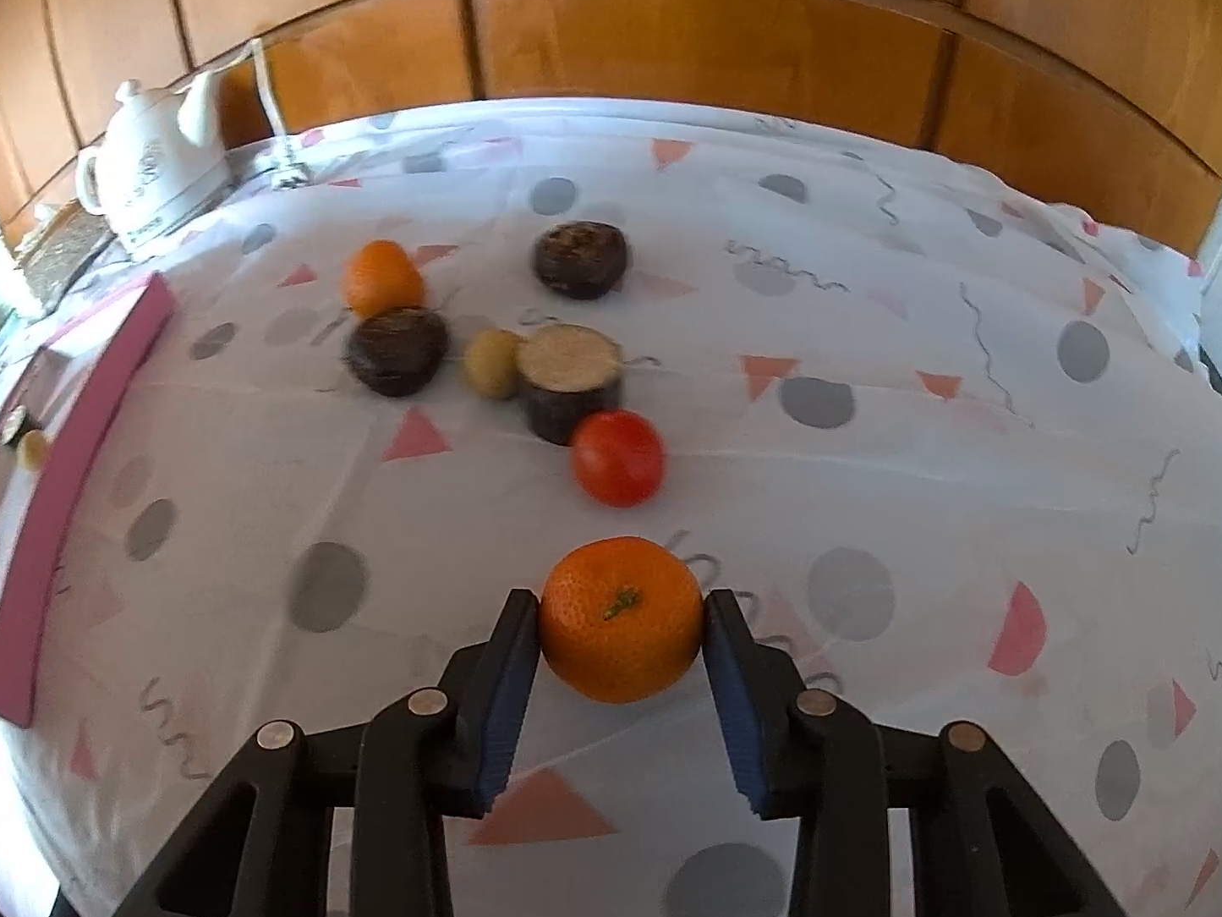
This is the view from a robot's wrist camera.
Is the width of the red tomato-like fruit at x=614, y=448 small enough for fingers that open to 40 millimetres? (Y/N) -> Y.
For the yellowish fruit at x=492, y=357 to reach the location of the red tomato-like fruit at x=614, y=448, what distances along the camera's left/right, up/down and forward/back are needed? (Unit: millimetres) Roughly is fine. Positive means right and down and forward. -> 43, 33, -27
